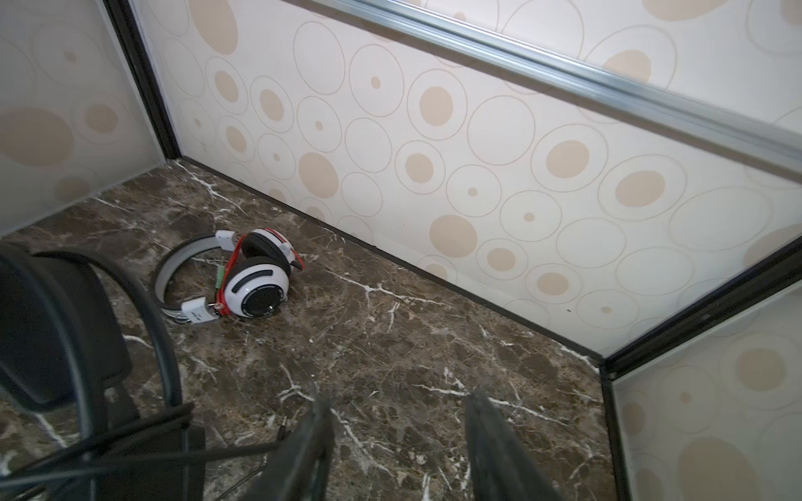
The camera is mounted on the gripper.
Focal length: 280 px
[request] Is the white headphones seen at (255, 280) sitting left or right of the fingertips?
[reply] left
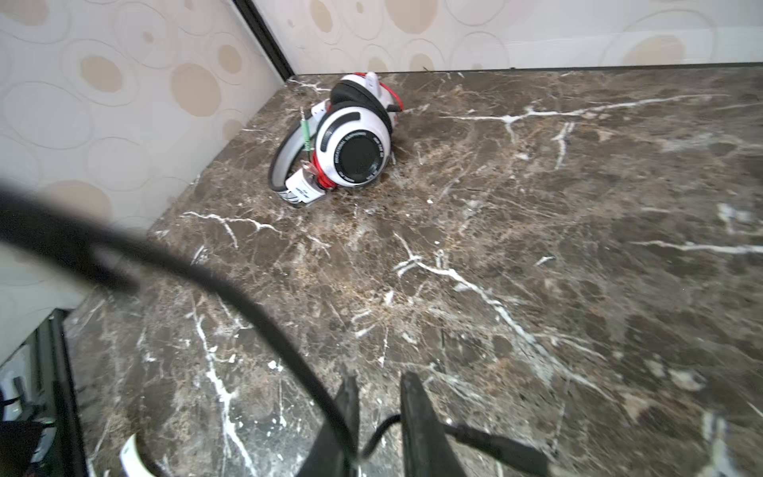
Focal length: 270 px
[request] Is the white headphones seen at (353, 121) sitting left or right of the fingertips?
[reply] left
